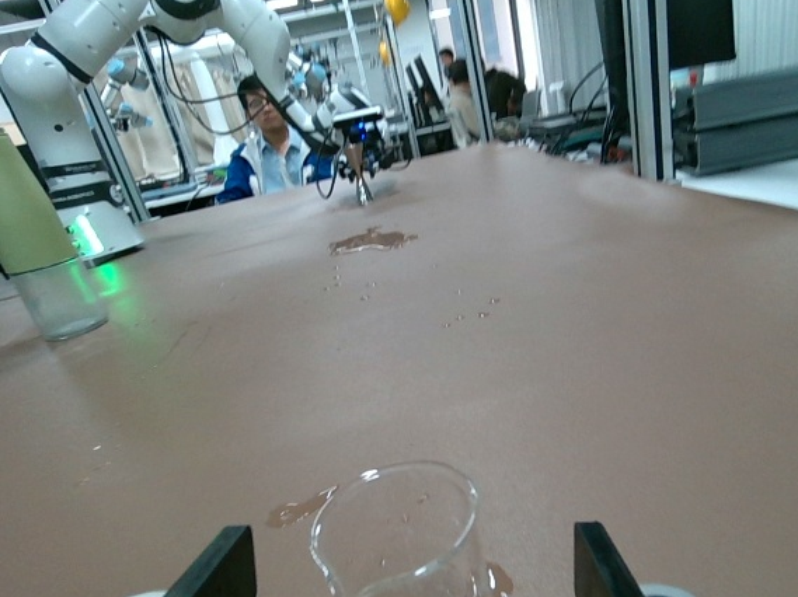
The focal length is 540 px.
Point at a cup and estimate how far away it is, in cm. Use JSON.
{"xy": [397, 554], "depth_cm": 22.5}
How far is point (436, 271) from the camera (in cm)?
58.2
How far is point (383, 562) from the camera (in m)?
0.223
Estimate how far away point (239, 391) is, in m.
0.403
